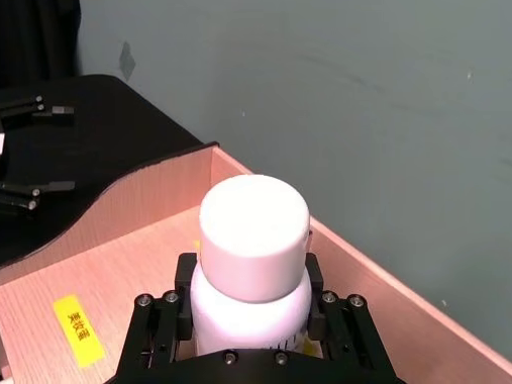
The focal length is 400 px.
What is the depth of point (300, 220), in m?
0.12
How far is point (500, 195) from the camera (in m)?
0.29
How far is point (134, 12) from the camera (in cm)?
67.6
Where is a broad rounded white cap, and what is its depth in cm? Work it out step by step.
Pixel: (254, 217)
Edge pixels: (254, 175), (254, 301)
Apparent span = 301 - 175 = 126 px
Physical span ~ 4.1 cm
Distance = focal length * physical span / apparent span = 400 * 4.1 / 126 = 13.0 cm
